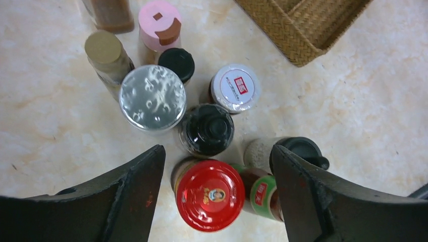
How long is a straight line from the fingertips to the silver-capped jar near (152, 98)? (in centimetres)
around 7.6 centimetres
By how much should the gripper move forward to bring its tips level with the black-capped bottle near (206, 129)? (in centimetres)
around 4.5 centimetres
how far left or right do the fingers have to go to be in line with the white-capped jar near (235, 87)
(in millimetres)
21 millimetres right
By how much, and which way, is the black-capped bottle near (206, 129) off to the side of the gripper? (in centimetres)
1.1 centimetres left
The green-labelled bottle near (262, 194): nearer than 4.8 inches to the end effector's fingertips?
yes
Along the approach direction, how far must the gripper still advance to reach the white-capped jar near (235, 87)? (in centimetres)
around 12.0 centimetres
